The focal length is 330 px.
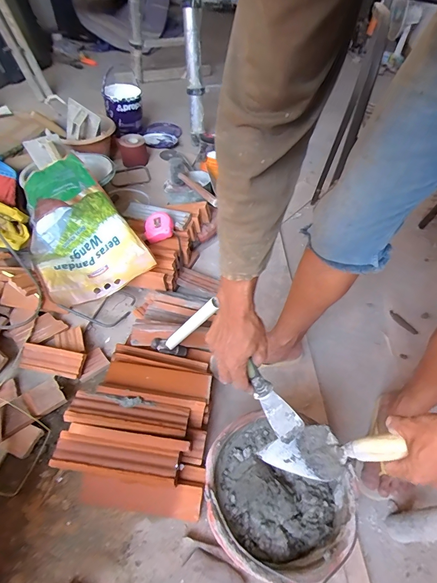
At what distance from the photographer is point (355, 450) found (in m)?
0.438

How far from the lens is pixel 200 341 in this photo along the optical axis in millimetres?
833

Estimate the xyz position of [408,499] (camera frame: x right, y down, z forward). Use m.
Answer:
(0.388, 0.425, 0.668)

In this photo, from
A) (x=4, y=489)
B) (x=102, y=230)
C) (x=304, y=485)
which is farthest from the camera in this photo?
(x=102, y=230)

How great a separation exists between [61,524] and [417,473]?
0.605 m

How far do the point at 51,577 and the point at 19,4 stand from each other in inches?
95.61

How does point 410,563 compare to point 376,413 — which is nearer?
point 410,563

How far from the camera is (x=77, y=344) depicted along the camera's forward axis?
0.818 m

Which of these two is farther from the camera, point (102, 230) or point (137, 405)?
point (102, 230)

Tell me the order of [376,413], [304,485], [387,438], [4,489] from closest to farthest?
[387,438] → [304,485] → [4,489] → [376,413]

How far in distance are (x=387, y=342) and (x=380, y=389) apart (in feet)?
0.490

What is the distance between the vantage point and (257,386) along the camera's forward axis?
0.508 meters

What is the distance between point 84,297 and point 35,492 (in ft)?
1.406

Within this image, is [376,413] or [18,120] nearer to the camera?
[376,413]

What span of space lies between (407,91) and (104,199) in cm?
74.0

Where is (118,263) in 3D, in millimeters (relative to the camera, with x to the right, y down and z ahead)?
(-272, -77, 890)

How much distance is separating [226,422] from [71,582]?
1.250 ft

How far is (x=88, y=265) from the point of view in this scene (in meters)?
0.906

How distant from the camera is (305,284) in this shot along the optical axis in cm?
69.6

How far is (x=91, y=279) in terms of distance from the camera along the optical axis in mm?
874

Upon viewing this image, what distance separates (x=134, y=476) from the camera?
1.993ft

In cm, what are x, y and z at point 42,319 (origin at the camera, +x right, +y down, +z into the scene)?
(-45.0, 7.3, 83.6)

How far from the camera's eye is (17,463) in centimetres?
65.3
